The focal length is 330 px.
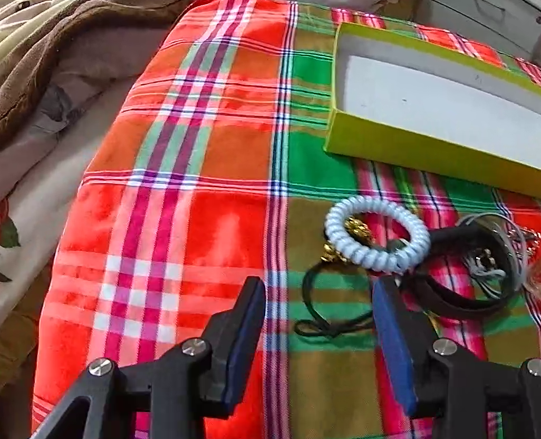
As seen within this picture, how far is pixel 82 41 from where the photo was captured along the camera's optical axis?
30.4 cm

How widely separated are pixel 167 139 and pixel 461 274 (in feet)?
0.66

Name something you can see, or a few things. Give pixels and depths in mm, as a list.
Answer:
- yellow-green box [454, 155]: 183 mm
- plaid cloth [164, 208]: 174 mm

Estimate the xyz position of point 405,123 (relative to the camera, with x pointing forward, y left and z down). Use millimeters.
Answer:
(227, -103, -74)

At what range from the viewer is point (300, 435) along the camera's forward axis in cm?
11.8

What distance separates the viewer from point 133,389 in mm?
71

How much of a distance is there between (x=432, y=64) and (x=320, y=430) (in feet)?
1.06

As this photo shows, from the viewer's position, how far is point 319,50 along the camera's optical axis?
281 mm

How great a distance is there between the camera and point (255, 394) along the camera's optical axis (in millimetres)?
128

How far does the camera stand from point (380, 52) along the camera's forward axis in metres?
0.27

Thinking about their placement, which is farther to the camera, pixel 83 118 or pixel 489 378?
pixel 83 118

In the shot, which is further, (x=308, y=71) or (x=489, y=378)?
(x=308, y=71)

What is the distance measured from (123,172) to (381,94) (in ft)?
0.68

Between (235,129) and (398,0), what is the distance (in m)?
0.85

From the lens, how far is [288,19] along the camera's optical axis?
0.990 feet

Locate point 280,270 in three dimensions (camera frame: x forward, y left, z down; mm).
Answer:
(161, -5, 25)

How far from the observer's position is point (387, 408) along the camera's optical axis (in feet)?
0.41

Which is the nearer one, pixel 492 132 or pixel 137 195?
pixel 137 195
